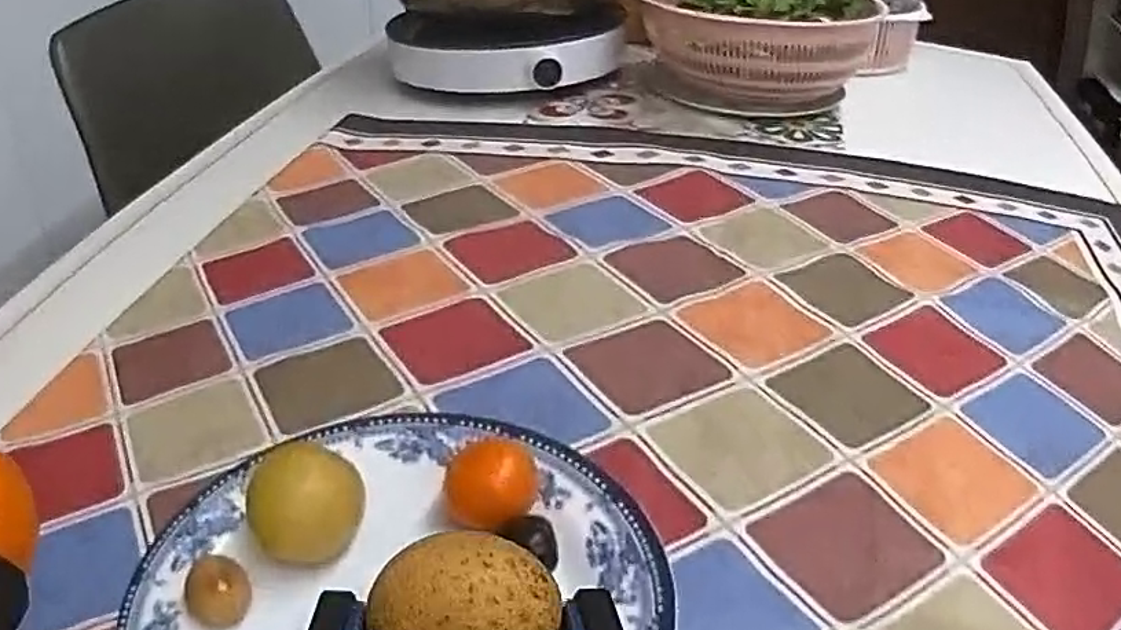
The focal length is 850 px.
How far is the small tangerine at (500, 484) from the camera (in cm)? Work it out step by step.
Real span ≈ 3.9 cm
Edges: (443, 484), (541, 484)
Apparent span = 541 - 443 = 98 px
Depth = focal length * real span / apparent span = 850 * 3.9 / 98 = 33.8 cm
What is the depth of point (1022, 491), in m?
0.334
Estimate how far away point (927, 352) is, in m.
0.421
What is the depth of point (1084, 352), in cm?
40.9
